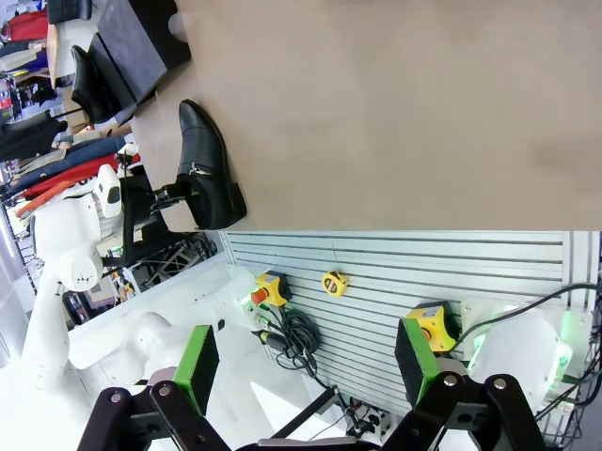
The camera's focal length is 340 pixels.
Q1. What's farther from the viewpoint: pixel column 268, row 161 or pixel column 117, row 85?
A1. Pixel column 117, row 85, I'd say.

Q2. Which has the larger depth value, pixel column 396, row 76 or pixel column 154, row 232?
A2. Pixel column 154, row 232 lies farther out.

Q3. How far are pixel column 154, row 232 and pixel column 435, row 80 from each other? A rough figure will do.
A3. Best guess: 219 centimeters.

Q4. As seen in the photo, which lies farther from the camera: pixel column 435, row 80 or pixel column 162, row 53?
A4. Pixel column 162, row 53 is the more distant one.

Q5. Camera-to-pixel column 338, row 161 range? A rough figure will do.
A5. It's about 46 centimeters away.

